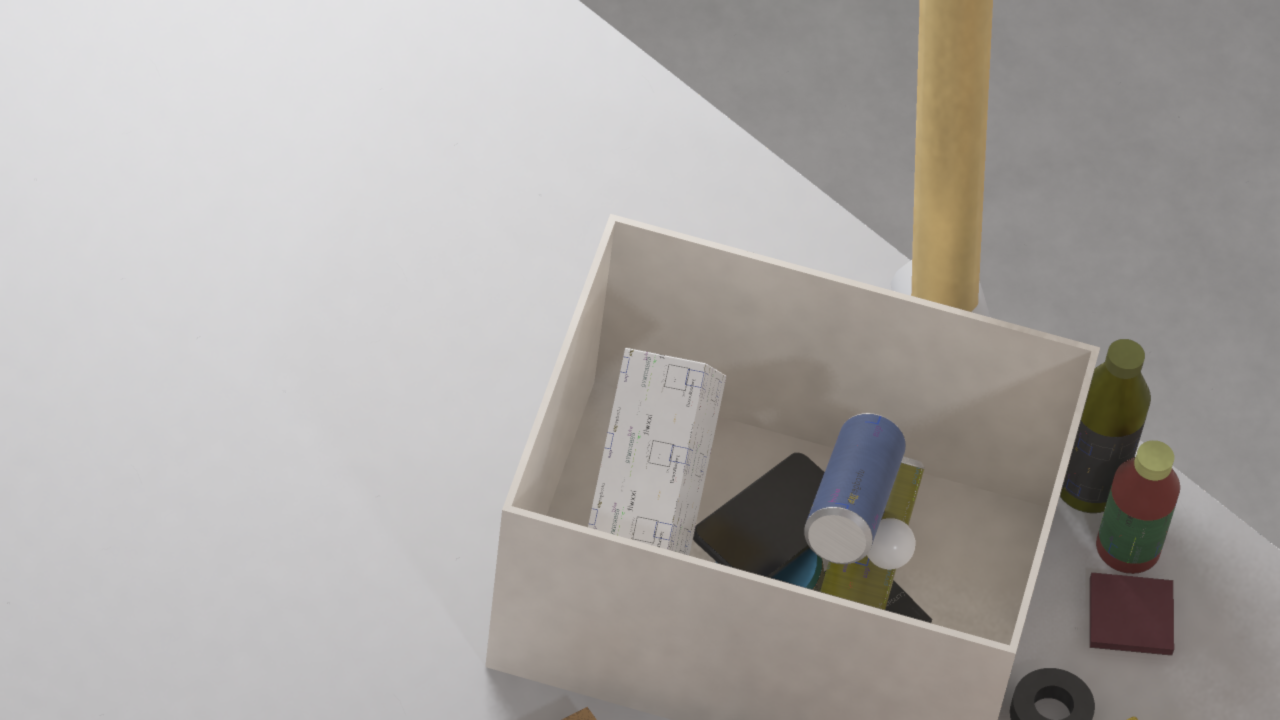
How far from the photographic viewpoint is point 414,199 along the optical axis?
397.0 centimetres

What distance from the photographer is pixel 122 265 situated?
12.805 feet

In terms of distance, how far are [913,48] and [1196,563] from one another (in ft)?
4.18

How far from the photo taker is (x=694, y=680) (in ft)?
11.91

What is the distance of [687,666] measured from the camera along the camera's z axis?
3619 millimetres

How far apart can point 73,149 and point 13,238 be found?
0.353 ft

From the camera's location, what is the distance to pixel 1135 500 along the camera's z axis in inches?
146.86

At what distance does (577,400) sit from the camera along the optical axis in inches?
148.81

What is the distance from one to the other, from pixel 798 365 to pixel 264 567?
1.507ft

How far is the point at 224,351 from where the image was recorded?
12.662 ft

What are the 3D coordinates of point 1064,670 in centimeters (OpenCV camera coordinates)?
(33.8, 24.7, 372.0)

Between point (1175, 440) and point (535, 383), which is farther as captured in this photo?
point (1175, 440)

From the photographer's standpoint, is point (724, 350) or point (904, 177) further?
point (904, 177)

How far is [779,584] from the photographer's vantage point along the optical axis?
3.50 metres

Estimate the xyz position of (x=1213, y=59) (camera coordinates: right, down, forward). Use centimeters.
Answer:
(61.4, -32.2, 500.4)

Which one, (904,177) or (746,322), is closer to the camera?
(746,322)

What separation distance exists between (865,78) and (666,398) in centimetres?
141.7
